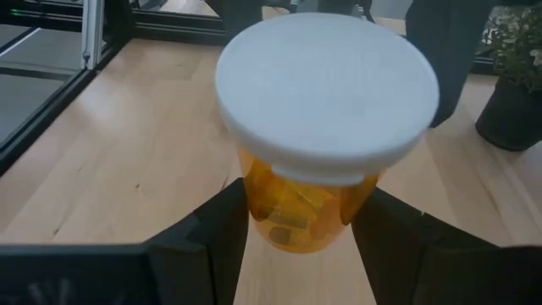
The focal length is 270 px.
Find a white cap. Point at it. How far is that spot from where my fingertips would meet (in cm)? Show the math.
Where the fingertips would meet: at (295, 199), depth: about 10.9 cm
White cap: at (328, 88), depth: about 5.4 cm
Ahead = object depth - fingertip depth = 5.4 - 10.9 = -5.5 cm
Right of the fingertips: about 0.1 cm
Down from the fingertips: about -3.1 cm
Total distance = sqrt(ahead^2 + right^2 + down^2) = sqrt((-5.5)^2 + 0.1^2 + (-3.1)^2) = 6.3 cm
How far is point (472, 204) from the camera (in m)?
0.286
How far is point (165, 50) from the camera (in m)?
0.458
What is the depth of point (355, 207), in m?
0.078
